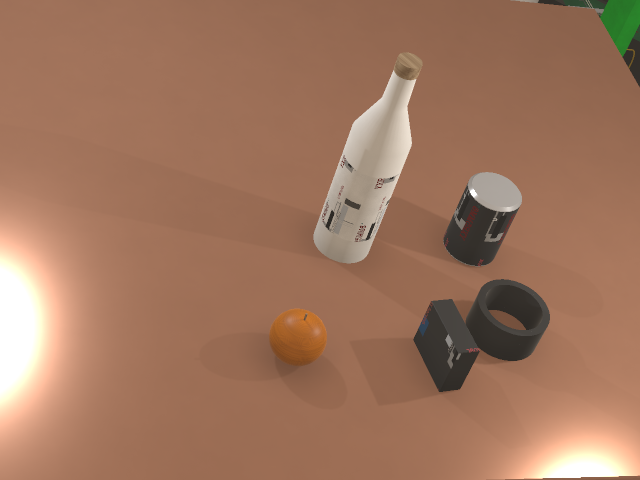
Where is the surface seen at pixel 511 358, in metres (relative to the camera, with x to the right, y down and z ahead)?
(0.239, 0.148, 1.641)

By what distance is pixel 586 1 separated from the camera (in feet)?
12.292

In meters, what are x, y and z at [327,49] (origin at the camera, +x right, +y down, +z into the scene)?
(0.012, -0.293, 2.023)

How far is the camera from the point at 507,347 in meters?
1.626

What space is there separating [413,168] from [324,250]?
24.8cm

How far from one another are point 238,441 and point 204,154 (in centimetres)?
47.5

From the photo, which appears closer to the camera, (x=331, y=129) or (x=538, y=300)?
(x=538, y=300)

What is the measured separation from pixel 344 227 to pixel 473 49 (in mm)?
601

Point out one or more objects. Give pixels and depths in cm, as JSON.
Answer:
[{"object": "can", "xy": [482, 219], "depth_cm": 169.2}, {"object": "box", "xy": [446, 345], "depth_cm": 155.1}]

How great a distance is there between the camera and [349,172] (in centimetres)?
160.3

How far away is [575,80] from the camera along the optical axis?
84.33 inches

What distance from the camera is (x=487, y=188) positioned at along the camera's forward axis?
1699 mm

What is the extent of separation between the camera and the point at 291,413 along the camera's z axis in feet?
4.900

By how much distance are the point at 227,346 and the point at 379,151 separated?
0.293 meters

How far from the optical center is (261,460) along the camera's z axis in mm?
1436

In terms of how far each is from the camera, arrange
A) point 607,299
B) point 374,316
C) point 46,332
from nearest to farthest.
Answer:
point 46,332, point 374,316, point 607,299

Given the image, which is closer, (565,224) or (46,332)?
(46,332)

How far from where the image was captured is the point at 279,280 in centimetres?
164.0
